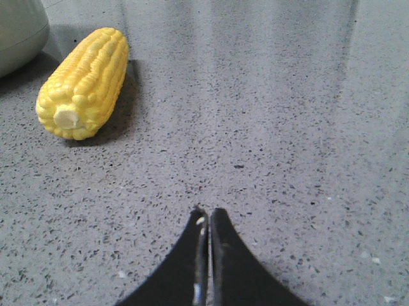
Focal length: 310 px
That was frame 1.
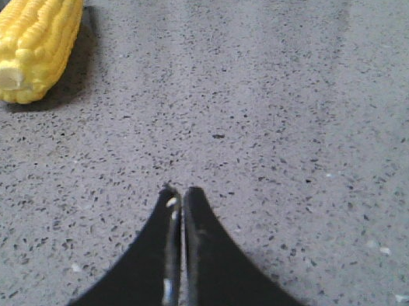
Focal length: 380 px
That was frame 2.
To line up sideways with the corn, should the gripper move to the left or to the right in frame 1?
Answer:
left
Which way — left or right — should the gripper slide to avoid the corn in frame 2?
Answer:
right
